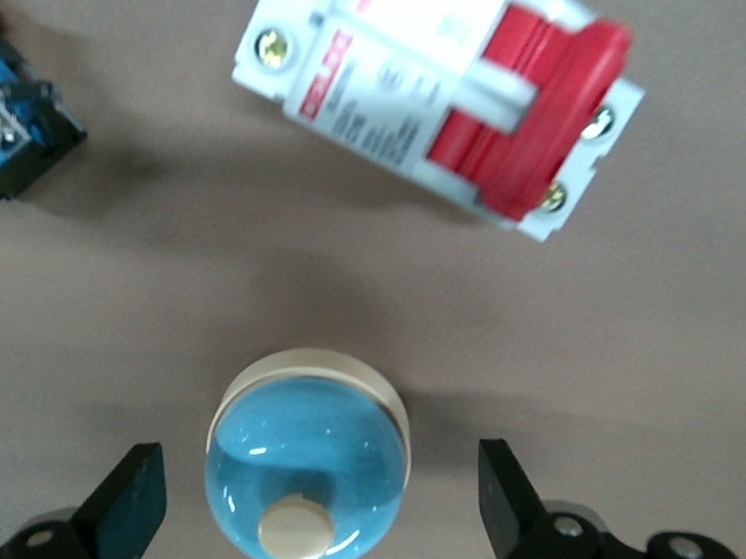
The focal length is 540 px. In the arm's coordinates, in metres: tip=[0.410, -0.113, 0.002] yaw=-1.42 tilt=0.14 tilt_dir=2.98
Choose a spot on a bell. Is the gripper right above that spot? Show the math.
Bell: pixel (308, 468)
Spot straight below the gripper: (321, 450)
Gap right in the picture ≈ -0.001 m
Gap up in the picture ≈ 0.008 m (as if seen from straight overhead; perspective puts the point's pixel below the landing spot)
Picture right, in the arm's axes = (cos(yaw), sin(yaw)) = (cos(-1.42), sin(-1.42)) = (0.150, -0.989)
Picture up, in the arm's axes = (-sin(yaw), cos(yaw)) = (0.989, 0.150)
Move = gap right × picture right + gap up × picture up = -0.001 × (0.150, -0.989) + 0.008 × (0.989, 0.150) = (0.008, 0.002) m
New position = tip + move = (0.410, -0.113) + (0.008, 0.002) = (0.418, -0.111) m
Distance to move = √(0.008² + 0.002²) = 0.008 m
Lined up (within 0.02 m)? 0.008 < 0.02, so yes
